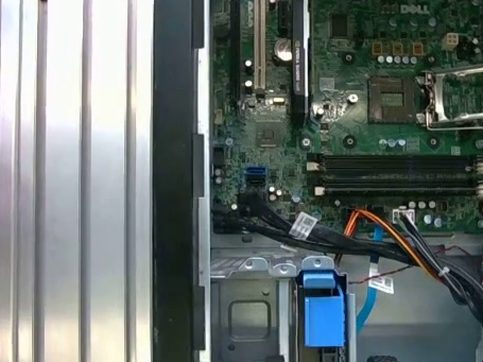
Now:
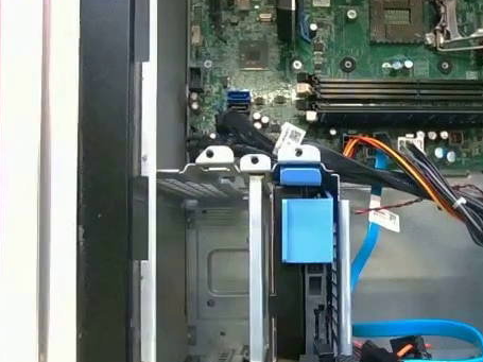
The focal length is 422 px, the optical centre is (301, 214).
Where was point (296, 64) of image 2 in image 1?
[305, 141]
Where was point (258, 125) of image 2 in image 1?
[273, 197]
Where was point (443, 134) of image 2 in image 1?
[431, 203]
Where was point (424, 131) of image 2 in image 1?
[415, 201]
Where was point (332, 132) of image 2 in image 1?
[337, 202]
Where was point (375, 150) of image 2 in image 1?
[373, 223]
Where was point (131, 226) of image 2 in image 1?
[192, 326]
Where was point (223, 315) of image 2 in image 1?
[241, 357]
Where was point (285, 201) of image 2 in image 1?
[307, 299]
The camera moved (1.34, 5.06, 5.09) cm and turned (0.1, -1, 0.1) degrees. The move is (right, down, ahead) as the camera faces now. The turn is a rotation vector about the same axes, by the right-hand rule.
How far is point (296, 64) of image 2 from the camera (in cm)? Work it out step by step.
Match in image 1: (305, 141)
Lens distortion: small
With the camera's turn undone = (305, 141) rotated by (-0.1, 1, -0.1) degrees = (312, 142)
Parallax in y = 142 - 64 = 78 px
Pixels from centre = 142 - 214 = -72 px
Depth = (focal length × move down - pixels from centre × move ahead) / parallax = (422 × 5.06 - (-72) × 5.09) / 78 = (2135.32 - (-366.48)) / 78 = 2501.8 / 78 = 32.1 cm
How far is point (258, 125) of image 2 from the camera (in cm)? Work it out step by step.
Match in image 1: (273, 197)
Lens distortion: small
With the camera's turn undone = (273, 197) rotated by (-0.1, 1, -0.1) degrees = (280, 198)
Parallax in y = 198 - 125 = 73 px
Pixels from centre = 198 - 214 = -16 px
Depth = (focal length × move down - pixels from centre × move ahead) / parallax = (422 × 5.06 - (-16) × 5.09) / 73 = (2135.32 - (-81.44)) / 73 = 2216.76 / 73 = 30.4 cm
